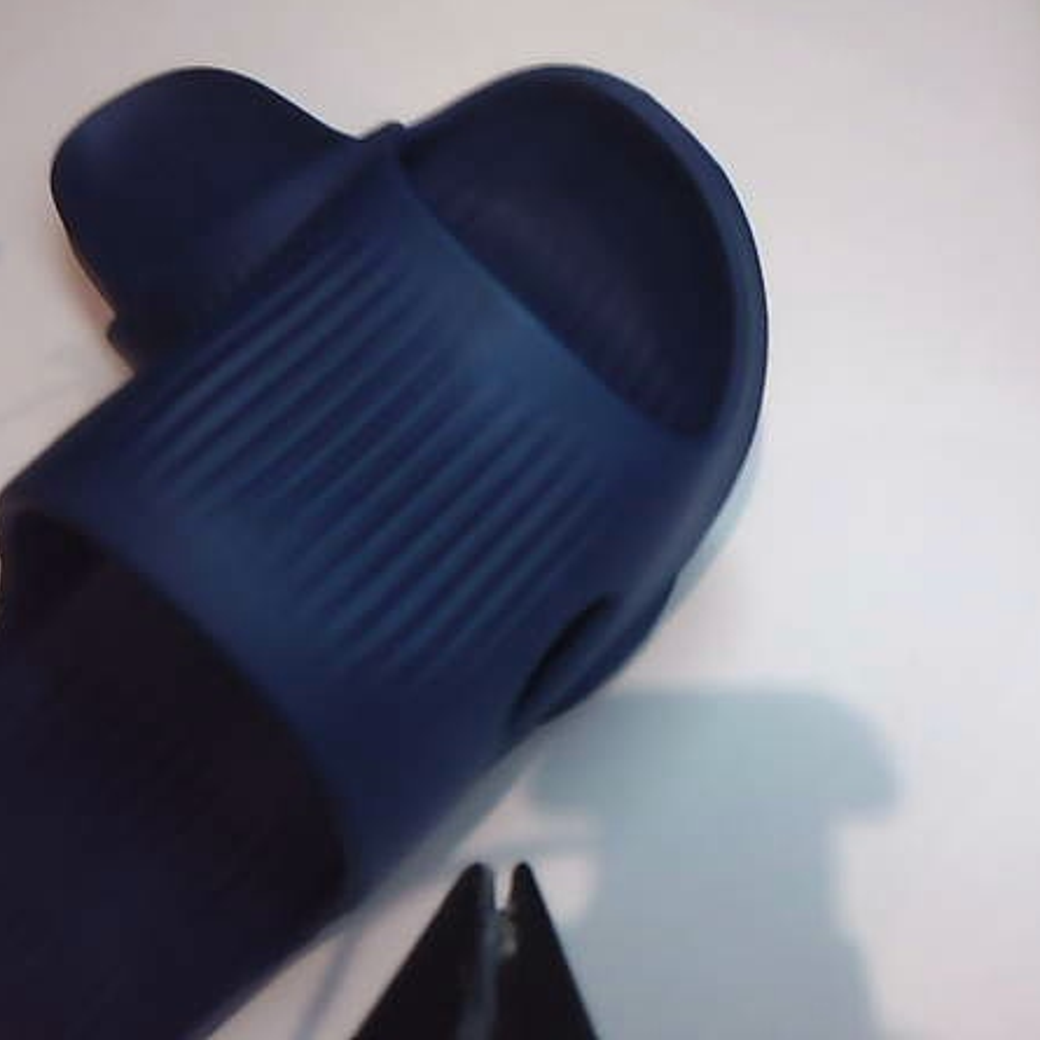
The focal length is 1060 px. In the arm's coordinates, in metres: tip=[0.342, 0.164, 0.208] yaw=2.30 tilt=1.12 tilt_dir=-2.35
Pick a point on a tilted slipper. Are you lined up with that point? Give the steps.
Tilted slipper: at (379, 503)
Going straight down, the gripper lands: below the image
Error right in the image ≈ -0.041 m
Error up in the image ≈ 0.078 m
Image right, in the arm's axes = (cos(yaw), sin(yaw)) = (cos(2.30), sin(2.30)) = (-0.666, 0.746)
Image up, in the arm's axes = (-sin(yaw), cos(yaw)) = (-0.746, -0.666)
Move = error right × image right + error up × image up = -0.041 × (-0.666, 0.746) + 0.078 × (-0.746, -0.666) = (-0.031, -0.083) m
New position = tip + move = (0.342, 0.164) + (-0.031, -0.083) = (0.311, 0.081) m
Length of the move = √((-0.031)² + (-0.083)²) = 0.089 m
Lined up (within 0.02 m)? 0.089 ≥ 0.02, so no
